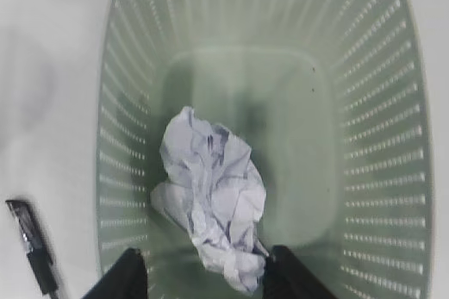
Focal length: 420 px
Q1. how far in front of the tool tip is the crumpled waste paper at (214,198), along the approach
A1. Around 0.107 m

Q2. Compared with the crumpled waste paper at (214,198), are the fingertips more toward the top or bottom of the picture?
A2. Bottom

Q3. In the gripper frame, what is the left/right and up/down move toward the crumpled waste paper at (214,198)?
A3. Right 0.008 m; down 0.038 m

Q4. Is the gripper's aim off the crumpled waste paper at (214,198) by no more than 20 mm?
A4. No

